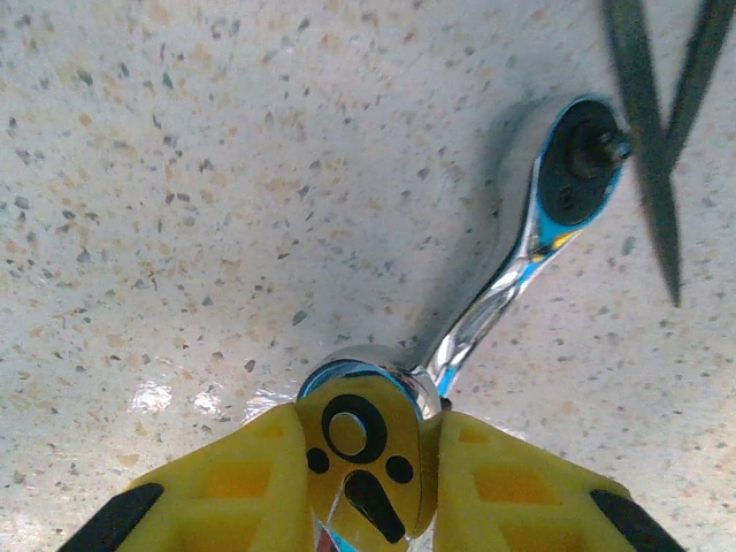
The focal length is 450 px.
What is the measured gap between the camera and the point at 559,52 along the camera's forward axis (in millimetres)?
110

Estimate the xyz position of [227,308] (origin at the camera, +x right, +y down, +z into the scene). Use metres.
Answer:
(-0.036, 0.009, 0.115)

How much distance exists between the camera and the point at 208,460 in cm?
7.1

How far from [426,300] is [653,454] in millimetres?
99

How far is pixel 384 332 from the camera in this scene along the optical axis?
0.403 ft

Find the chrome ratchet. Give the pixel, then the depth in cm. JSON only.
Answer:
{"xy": [497, 292], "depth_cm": 12.1}

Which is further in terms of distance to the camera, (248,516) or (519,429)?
(519,429)

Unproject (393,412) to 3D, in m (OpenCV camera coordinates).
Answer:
(0.005, 0.025, 0.082)

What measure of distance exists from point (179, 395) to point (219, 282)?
0.109 ft

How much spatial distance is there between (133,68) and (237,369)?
0.250 ft

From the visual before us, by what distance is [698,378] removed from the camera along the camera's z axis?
0.468ft

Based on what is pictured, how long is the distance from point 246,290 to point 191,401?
0.035 meters

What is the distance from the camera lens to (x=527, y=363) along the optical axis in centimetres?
13.2

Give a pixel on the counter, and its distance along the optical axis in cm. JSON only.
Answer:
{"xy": [171, 171], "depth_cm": 10.5}

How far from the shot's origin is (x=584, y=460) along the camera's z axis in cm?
14.4

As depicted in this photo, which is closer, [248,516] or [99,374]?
[248,516]

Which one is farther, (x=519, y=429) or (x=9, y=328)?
(x=519, y=429)

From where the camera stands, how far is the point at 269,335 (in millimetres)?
118

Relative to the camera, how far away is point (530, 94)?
0.112m
